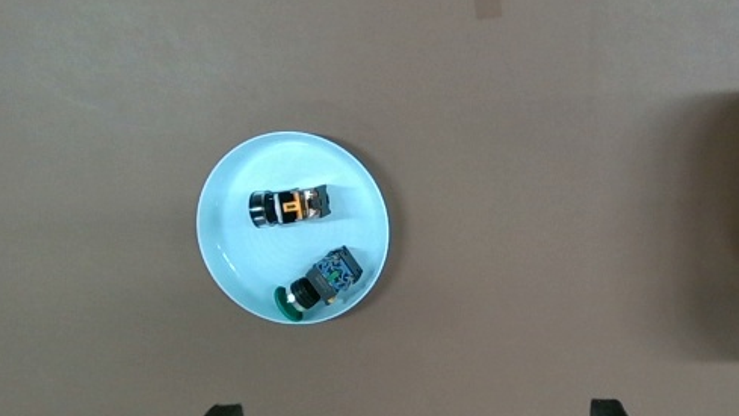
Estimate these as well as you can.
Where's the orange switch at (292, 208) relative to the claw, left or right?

left

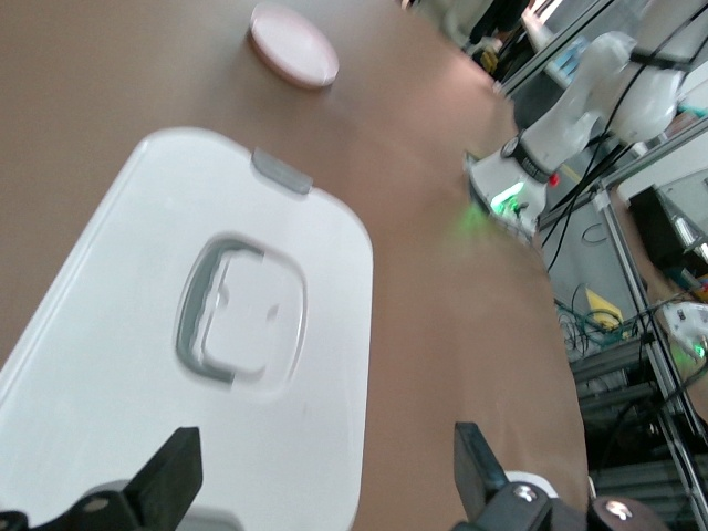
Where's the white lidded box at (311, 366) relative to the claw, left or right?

left

